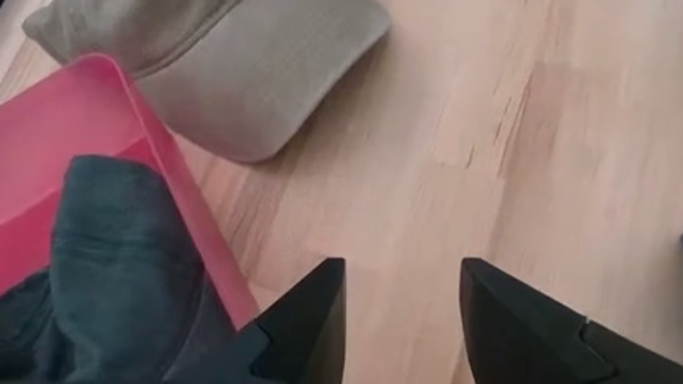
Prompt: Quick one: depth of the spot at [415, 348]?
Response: 25.0 centimeters.

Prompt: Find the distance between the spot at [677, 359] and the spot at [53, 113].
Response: 33.6 centimeters.

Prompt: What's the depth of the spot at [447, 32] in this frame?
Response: 31.0 centimeters.

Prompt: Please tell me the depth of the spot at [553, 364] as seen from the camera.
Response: 6.4 centimeters.

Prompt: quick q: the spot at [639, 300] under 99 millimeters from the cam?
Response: Nope.

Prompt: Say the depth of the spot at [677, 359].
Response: 22.5 centimeters.

